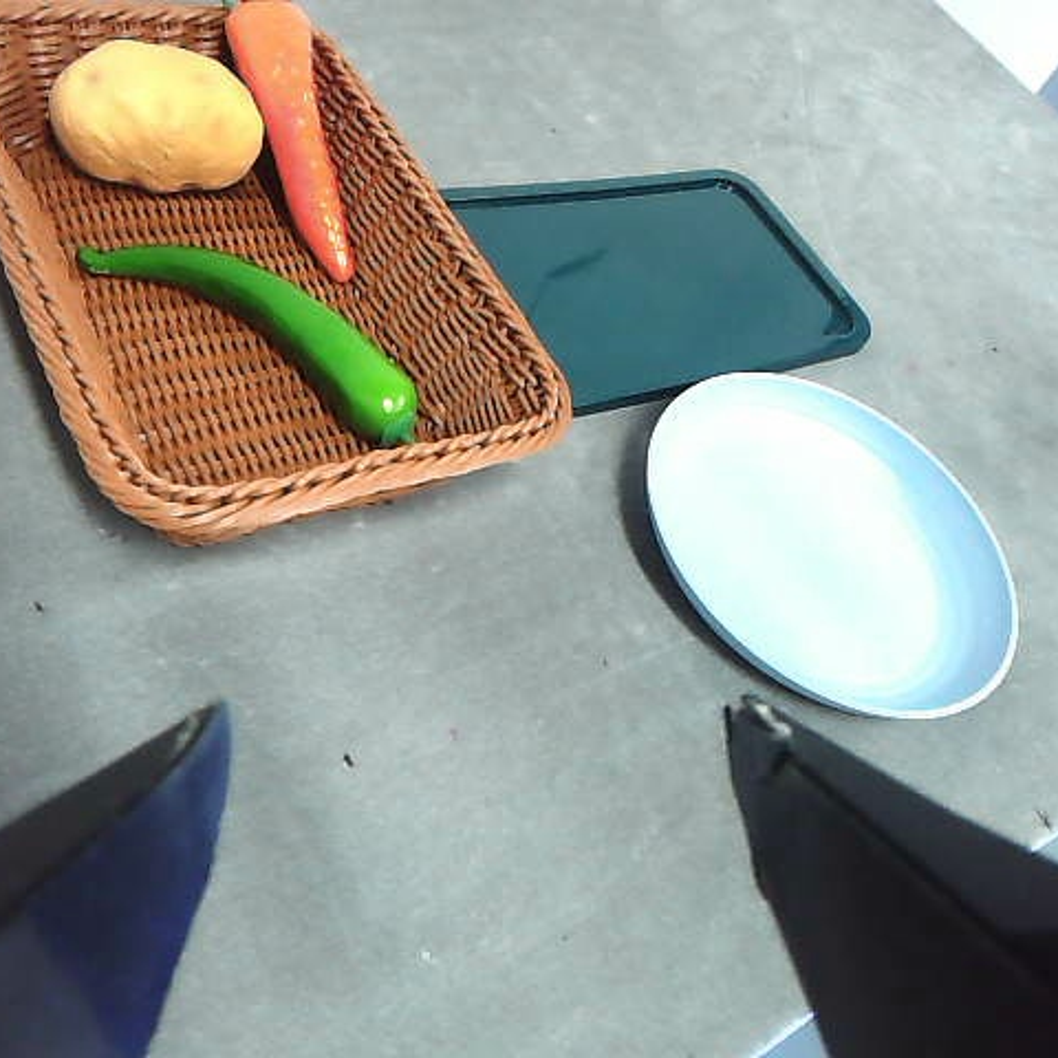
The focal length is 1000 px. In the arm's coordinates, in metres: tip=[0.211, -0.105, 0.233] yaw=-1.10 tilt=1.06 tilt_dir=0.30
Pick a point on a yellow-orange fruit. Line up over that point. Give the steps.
Yellow-orange fruit: at (155, 120)
Going straight down, the gripper lands: below the image
Gap right in the image: about -0.103 m
Gap up in the image: about 0.352 m
Image right, in the arm's axes = (cos(yaw), sin(yaw)) = (cos(-1.10), sin(-1.10)) = (0.454, -0.891)
Image up, in the arm's axes = (-sin(yaw), cos(yaw)) = (0.891, 0.454)
Move = gap right * image right + gap up * image up = -0.103 * (0.454, -0.891) + 0.352 * (0.891, 0.454) = (0.267, 0.252) m
New position = tip + move = (0.211, -0.105) + (0.267, 0.252) = (0.478, 0.147) m
Length of the move = sqrt(0.267^2 + 0.252^2) = 0.367 m
Lined up before moving (within 0.02 m)? 0.367 >= 0.02, so no
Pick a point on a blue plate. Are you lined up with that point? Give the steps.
Blue plate: at (836, 543)
Going straight down, the gripper lands: below the image
Gap right in the image: about 0.258 m
Gap up in the image: about 0.255 m
Image right, in the arm's axes = (cos(yaw), sin(yaw)) = (cos(-1.10), sin(-1.10)) = (0.454, -0.891)
Image up, in the arm's axes = (-sin(yaw), cos(yaw)) = (0.891, 0.454)
Move = gap right * image right + gap up * image up = 0.258 * (0.454, -0.891) + 0.255 * (0.891, 0.454) = (0.344, -0.114) m
New position = tip + move = (0.211, -0.105) + (0.344, -0.114) = (0.555, -0.219) m
Length of the move = sqrt(0.344^2 + (-0.114)^2) = 0.362 m
Lined up (within 0.02 m)? 0.362 >= 0.02, so no
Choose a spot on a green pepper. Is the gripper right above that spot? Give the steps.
Green pepper: at (267, 322)
Going straight down, the gripper lands: below the image
Gap right in the image: about -0.041 m
Gap up in the image: about 0.279 m
Image right, in the arm's axes = (cos(yaw), sin(yaw)) = (cos(-1.10), sin(-1.10)) = (0.454, -0.891)
Image up, in the arm's axes = (-sin(yaw), cos(yaw)) = (0.891, 0.454)
Move = gap right * image right + gap up * image up = -0.041 * (0.454, -0.891) + 0.279 * (0.891, 0.454) = (0.230, 0.163) m
New position = tip + move = (0.211, -0.105) + (0.230, 0.163) = (0.441, 0.058) m
Length of the move = sqrt(0.230^2 + 0.163^2) = 0.282 m
Lined up (within 0.02 m)? 0.282 >= 0.02, so no
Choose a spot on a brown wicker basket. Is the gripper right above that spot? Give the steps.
Brown wicker basket: at (488, 331)
Going straight down, the gripper lands: below the image
Gap right in the image: about 0.052 m
Gap up in the image: about 0.283 m
Image right, in the arm's axes = (cos(yaw), sin(yaw)) = (cos(-1.10), sin(-1.10)) = (0.454, -0.891)
Image up, in the arm's axes = (-sin(yaw), cos(yaw)) = (0.891, 0.454)
Move = gap right * image right + gap up * image up = 0.052 * (0.454, -0.891) + 0.283 * (0.891, 0.454) = (0.276, 0.082) m
New position = tip + move = (0.211, -0.105) + (0.276, 0.082) = (0.487, -0.023) m
Length of the move = sqrt(0.276^2 + 0.082^2) = 0.288 m
Lined up (within 0.02 m)? 0.288 >= 0.02, so no
